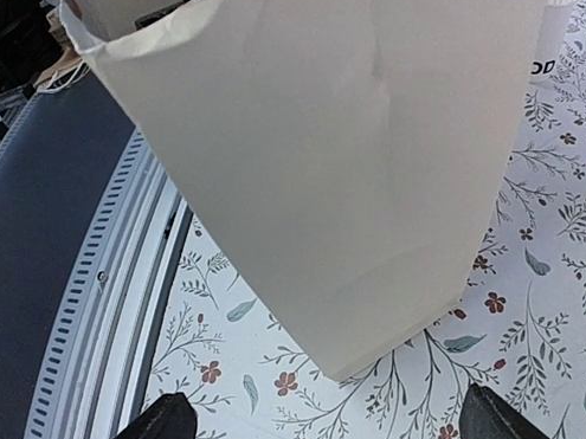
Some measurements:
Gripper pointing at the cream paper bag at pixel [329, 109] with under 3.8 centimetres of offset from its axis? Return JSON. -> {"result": false}
